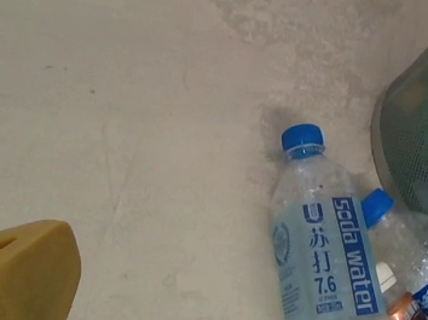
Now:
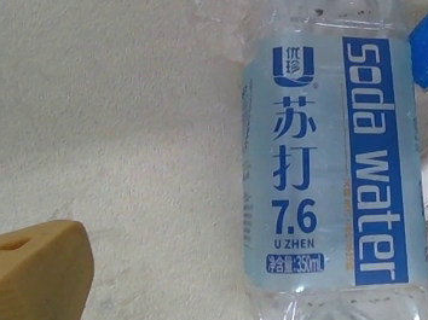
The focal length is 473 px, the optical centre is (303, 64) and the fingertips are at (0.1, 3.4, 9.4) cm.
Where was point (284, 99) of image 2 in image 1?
[312, 229]
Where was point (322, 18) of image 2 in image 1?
[322, 189]
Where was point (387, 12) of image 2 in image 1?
[348, 183]
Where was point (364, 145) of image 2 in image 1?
[350, 248]
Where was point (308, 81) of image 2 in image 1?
[321, 220]
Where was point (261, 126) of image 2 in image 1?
[300, 244]
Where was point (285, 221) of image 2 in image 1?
[322, 287]
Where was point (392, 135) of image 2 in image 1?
[360, 243]
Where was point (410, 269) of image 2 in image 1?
[378, 306]
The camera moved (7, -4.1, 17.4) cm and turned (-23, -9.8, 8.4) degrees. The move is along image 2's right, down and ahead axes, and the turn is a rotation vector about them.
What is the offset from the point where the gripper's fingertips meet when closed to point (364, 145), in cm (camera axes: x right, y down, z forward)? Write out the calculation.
Same point in image 1: (350, 248)
Lens distortion: small
Without the rotation = (350, 248) rotated by (23, 9.8, -8.4) degrees = (441, 38)
Shift in y = 38 − 145 = -107 px
Pixels from centre = 38 − 64 = -26 px
Depth = (focal length × move down − pixels from centre × move ahead) / shift = (473 × (-4.1) − (-26) × 17.4) / (-107) = (-1939.3 − (-452.4)) / (-107) = -1486.9 / (-107) = 13.9 cm
Right of the camera = (x − centre x) × depth / focal length = (364 − 303) × 13.9 / 473 = 1.8 cm
Down from the camera = (y − centre y) × depth / focal length = (145 − 64) × 13.9 / 473 = 2.4 cm
From the fingertips = (right, down, depth) − fingertips = (1.8, 2.4, 13.9) − (0.1, 3.4, 9.4) = (1.7, -1.0, 4.5) cm
Would the fingertips close on that exact spot? no
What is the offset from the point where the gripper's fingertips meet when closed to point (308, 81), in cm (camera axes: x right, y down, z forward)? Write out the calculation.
Same point in image 1: (321, 220)
Lens distortion: small
Without the rotation = (321, 220) rotated by (23, 9.8, -8.4) degrees = (410, 16)
Shift in x = 410 − 308 = 102 px
Pixels from centre = 410 − 303 = 107 px
Depth = (focal length × move right − pixels from centre × move ahead) / shift = (473 × 7 − 107 × 17.4) / 102 = (3311 − 1861.8) / 102 = 1449.2 / 102 = 14.2 cm
Right of the camera = (x − centre x) × depth / focal length = (308 − 303) × 14.2 / 473 = 0.2 cm
Down from the camera = (y − centre y) × depth / focal length = (81 − 64) × 14.2 / 473 = 0.5 cm
From the fingertips = (right, down, depth) − fingertips = (0.2, 0.5, 14.2) − (0.1, 3.4, 9.4) = (0.1, -2.9, 4.8) cm
Would the fingertips close on that exact spot? no
